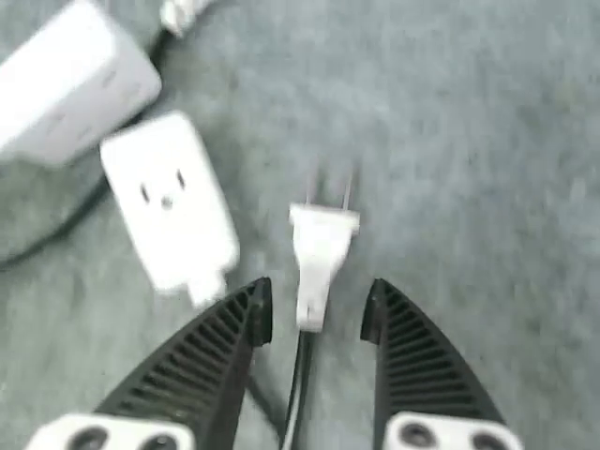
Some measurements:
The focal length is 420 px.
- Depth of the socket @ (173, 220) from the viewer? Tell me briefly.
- Its depth is about 0.160 m.
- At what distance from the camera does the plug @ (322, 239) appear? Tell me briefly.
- The camera is 0.163 m from the plug @ (322, 239).
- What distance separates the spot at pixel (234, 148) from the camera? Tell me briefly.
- 0.184 m.
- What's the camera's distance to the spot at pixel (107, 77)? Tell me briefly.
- About 0.162 m from the camera.
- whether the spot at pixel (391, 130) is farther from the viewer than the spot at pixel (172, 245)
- yes
